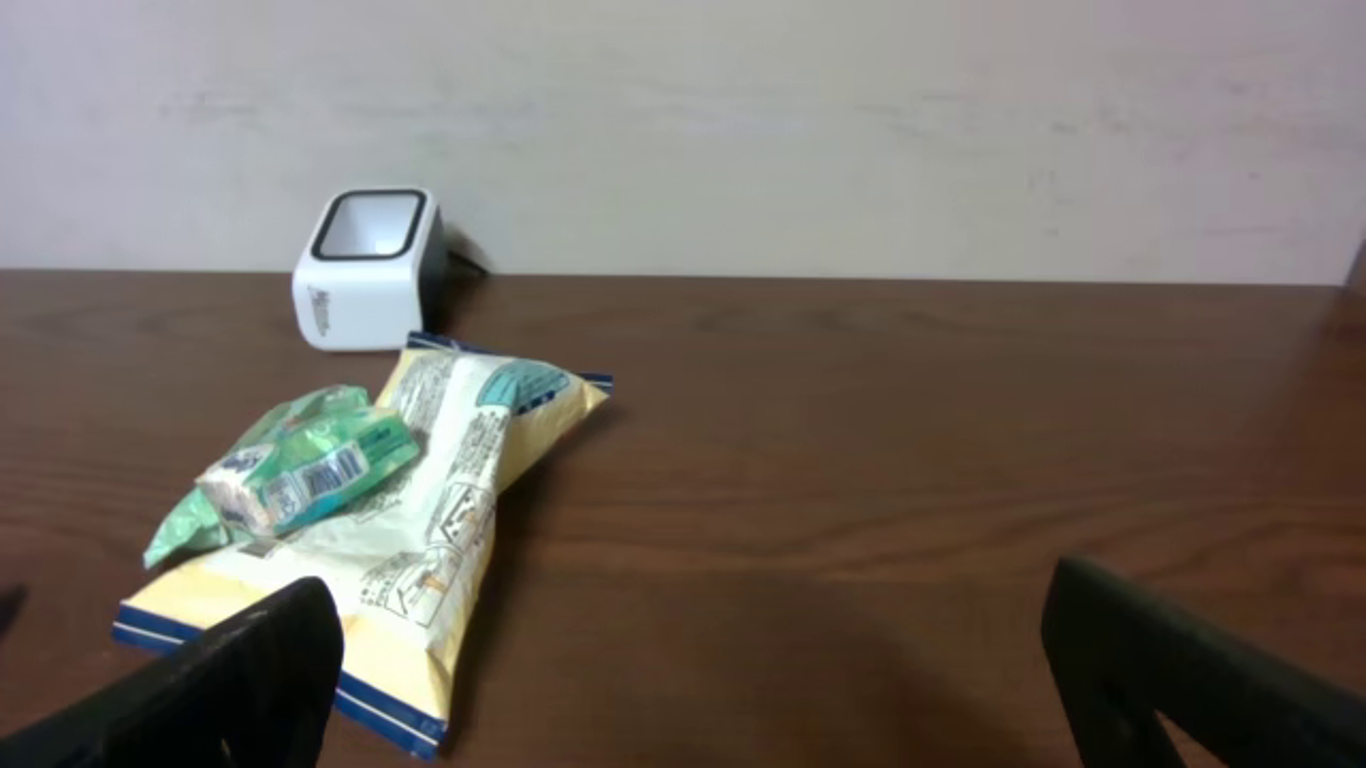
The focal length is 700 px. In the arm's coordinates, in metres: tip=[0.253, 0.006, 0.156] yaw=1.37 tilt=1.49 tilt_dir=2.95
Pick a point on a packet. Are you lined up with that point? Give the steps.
Packet: at (299, 474)
Where the gripper would land if it went straight down: below the image
Offset right in the image: about -0.160 m
Offset up in the image: about 0.164 m
Image right, in the arm's axes = (cos(yaw), sin(yaw)) = (cos(1.37), sin(1.37)) = (0.199, 0.980)
Image up, in the arm's axes = (-sin(yaw), cos(yaw)) = (-0.980, 0.199)
Move = offset right * image right + offset up * image up = -0.160 * (0.199, 0.980) + 0.164 * (-0.980, 0.199) = (-0.193, -0.124) m
New position = tip + move = (0.253, 0.006) + (-0.193, -0.124) = (0.060, -0.118) m
Length of the move = sqrt((-0.193)^2 + (-0.124)^2) = 0.229 m
Lined up (within 0.02 m)? 0.229 >= 0.02, so no
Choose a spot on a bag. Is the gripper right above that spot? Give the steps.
Bag: at (427, 532)
Where the gripper would land if it went straight down: below the image
Offset right in the image: about -0.102 m
Offset up in the image: about 0.144 m
Image right, in the arm's axes = (cos(yaw), sin(yaw)) = (cos(1.37), sin(1.37)) = (0.199, 0.980)
Image up, in the arm's axes = (-sin(yaw), cos(yaw)) = (-0.980, 0.199)
Move = offset right * image right + offset up * image up = -0.102 * (0.199, 0.980) + 0.144 * (-0.980, 0.199) = (-0.161, -0.071) m
New position = tip + move = (0.253, 0.006) + (-0.161, -0.071) = (0.092, -0.065) m
Length of the move = sqrt((-0.161)^2 + (-0.071)^2) = 0.176 m
Lined up (within 0.02 m)? 0.176 >= 0.02, so no
